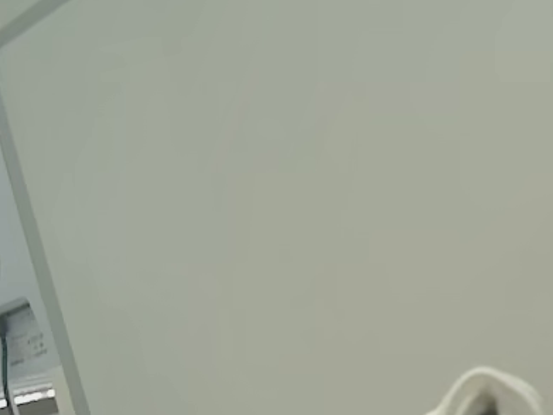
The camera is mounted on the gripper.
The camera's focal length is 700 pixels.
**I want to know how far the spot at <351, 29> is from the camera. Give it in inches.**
Approximately 23.4 in.

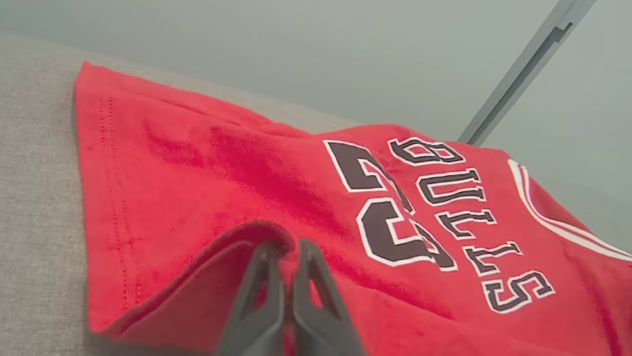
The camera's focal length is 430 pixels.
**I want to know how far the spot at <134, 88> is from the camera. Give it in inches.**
Approximately 10.2 in.

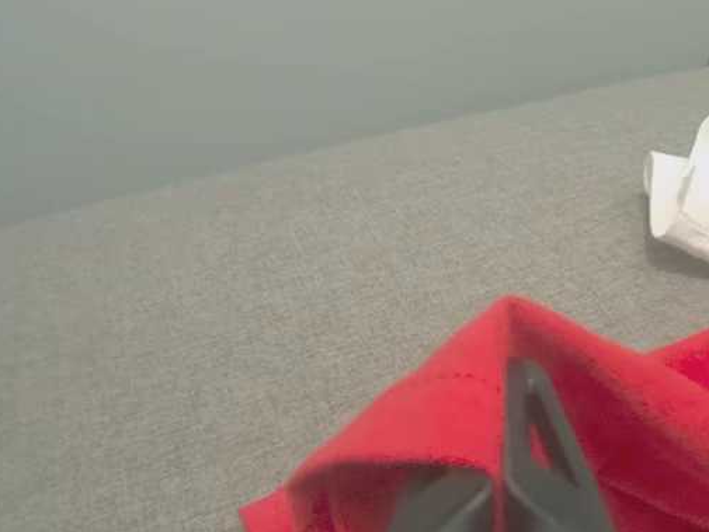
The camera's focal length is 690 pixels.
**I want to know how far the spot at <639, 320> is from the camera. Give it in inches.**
Approximately 8.4 in.

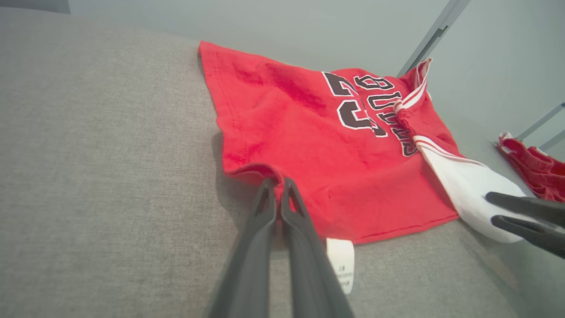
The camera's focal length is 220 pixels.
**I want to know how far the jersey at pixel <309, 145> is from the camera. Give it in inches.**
Approximately 7.5 in.

